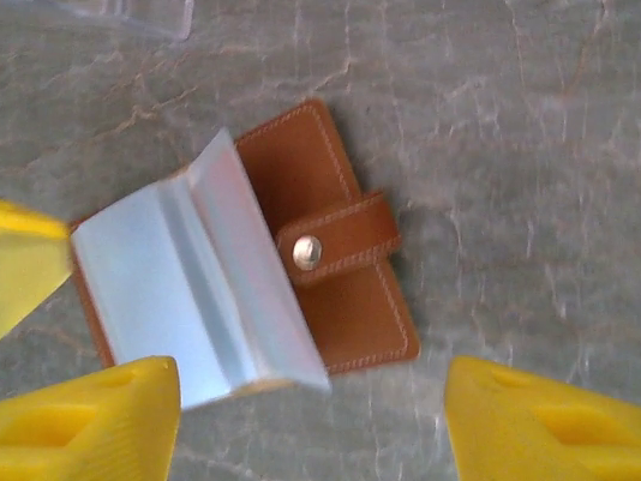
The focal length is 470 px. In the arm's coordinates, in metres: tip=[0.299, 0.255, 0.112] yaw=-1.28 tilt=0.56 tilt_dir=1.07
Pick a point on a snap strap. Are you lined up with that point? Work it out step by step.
Snap strap: at (336, 240)
Spot straight below the gripper: (410, 278)
Gap right in the picture ~ -0.019 m
Gap up in the picture ~ 0.017 m
Picture right, in the arm's axes = (cos(yaw), sin(yaw)) = (cos(-1.28), sin(-1.28)) = (0.287, -0.958)
Picture up, in the arm's axes = (-sin(yaw), cos(yaw)) = (0.958, 0.287)
Move = gap right * picture right + gap up * picture up = -0.019 * (0.287, -0.958) + 0.017 * (0.958, 0.287) = (0.011, 0.023) m
Target = tip + move = (0.299, 0.255) + (0.011, 0.023) = (0.310, 0.278) m
Length of the move = sqrt(0.011**2 + 0.023**2) = 0.025 m
Lined up (within 0.02 m)? 0.025 >= 0.02, so no
